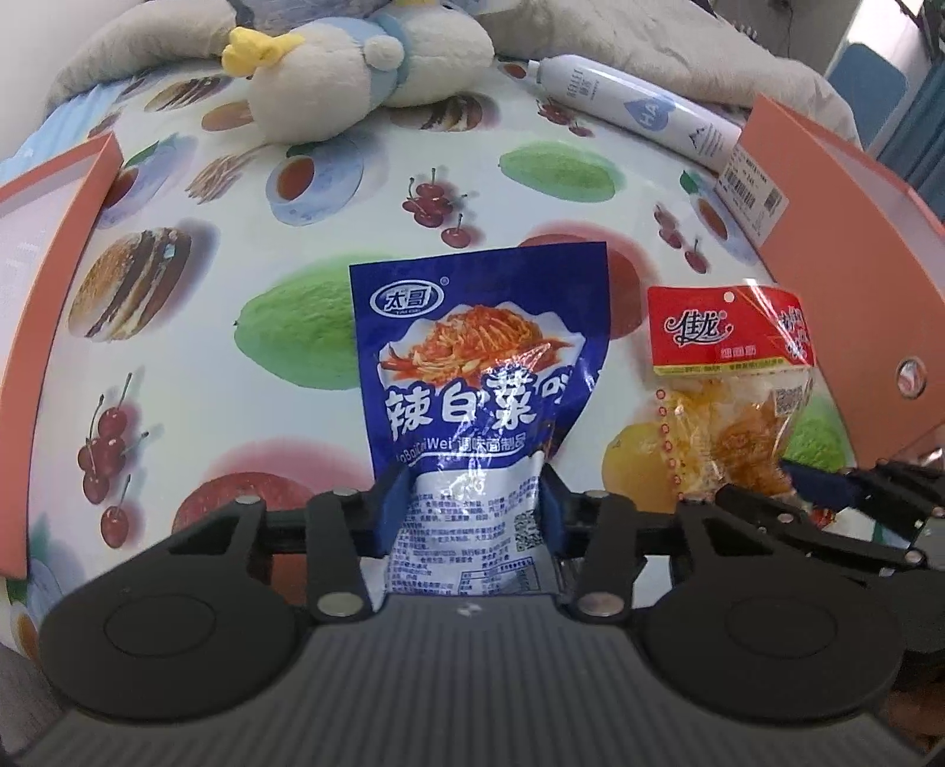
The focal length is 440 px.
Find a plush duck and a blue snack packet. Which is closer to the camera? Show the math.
Plush duck: pixel (355, 77), depth ≈ 24.9 cm
Blue snack packet: pixel (473, 366), depth ≈ 17.1 cm
Depths: 17.1 < 24.9
Closer to the camera: blue snack packet
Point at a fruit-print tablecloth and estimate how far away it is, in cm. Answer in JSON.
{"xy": [296, 177], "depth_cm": 27.9}
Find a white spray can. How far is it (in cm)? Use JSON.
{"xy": [638, 112], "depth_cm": 36.6}
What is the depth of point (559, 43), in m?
0.43
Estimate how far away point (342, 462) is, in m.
0.18
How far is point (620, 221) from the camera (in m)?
0.30
